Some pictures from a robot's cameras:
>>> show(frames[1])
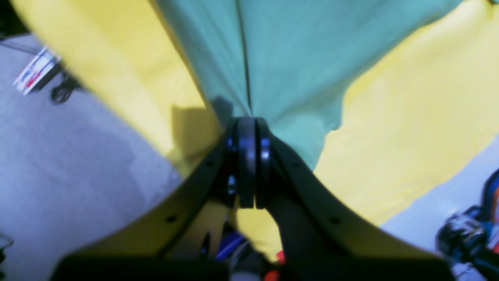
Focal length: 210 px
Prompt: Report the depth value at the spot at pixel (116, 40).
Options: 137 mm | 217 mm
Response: 137 mm

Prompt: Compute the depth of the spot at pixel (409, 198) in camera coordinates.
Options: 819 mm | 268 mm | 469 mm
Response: 268 mm

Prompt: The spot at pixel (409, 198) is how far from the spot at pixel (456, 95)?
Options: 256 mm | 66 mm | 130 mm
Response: 130 mm

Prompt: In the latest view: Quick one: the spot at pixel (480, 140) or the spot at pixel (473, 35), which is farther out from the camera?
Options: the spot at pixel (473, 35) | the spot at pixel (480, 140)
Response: the spot at pixel (480, 140)

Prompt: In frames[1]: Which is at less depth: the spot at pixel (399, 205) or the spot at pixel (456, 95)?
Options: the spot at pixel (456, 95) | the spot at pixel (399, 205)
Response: the spot at pixel (456, 95)

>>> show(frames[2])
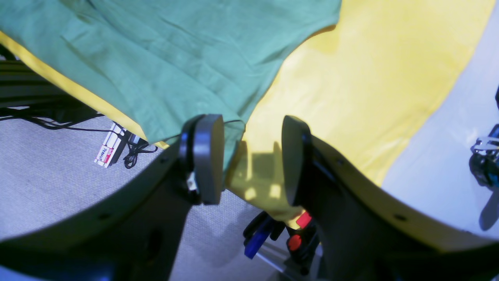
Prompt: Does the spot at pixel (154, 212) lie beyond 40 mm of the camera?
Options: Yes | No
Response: Yes

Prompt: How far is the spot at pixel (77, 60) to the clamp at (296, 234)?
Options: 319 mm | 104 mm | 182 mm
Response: 319 mm

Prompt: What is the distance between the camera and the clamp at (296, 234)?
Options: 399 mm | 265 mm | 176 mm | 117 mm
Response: 265 mm

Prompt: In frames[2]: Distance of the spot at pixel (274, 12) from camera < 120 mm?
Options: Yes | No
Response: No

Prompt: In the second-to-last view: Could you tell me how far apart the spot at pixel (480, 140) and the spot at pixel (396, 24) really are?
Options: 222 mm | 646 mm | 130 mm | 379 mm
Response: 222 mm

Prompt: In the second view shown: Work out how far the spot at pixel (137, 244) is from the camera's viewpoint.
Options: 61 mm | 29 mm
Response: 61 mm

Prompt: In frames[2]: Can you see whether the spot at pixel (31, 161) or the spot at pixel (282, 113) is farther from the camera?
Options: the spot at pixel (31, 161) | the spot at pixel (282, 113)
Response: the spot at pixel (31, 161)

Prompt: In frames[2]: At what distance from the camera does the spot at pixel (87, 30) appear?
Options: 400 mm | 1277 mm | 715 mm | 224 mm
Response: 224 mm

